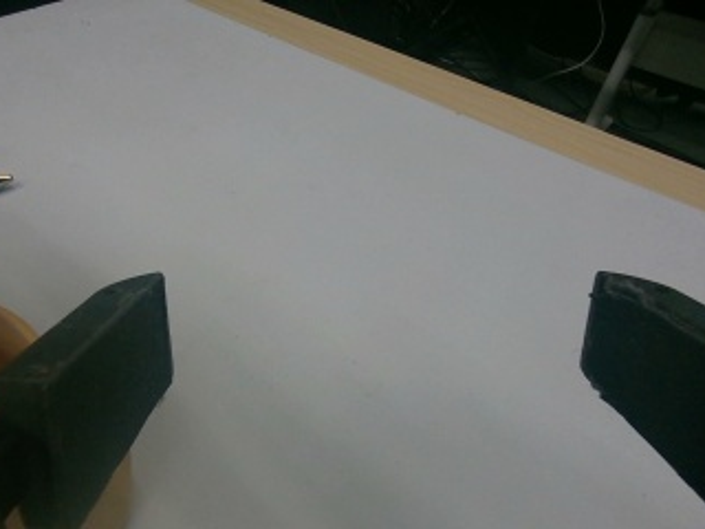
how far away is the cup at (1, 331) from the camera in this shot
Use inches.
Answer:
Around 5.1 inches
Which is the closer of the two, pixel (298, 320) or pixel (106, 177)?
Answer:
Pixel (298, 320)
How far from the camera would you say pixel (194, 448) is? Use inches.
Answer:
Around 7.2 inches
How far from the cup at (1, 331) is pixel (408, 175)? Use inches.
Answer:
Around 9.4 inches
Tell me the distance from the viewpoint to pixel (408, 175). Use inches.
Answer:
Around 12.2 inches
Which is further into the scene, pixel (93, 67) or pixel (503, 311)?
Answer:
Pixel (93, 67)
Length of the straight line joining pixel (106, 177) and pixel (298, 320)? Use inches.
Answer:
Around 6.3 inches
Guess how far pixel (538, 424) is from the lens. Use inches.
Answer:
Around 8.0 inches
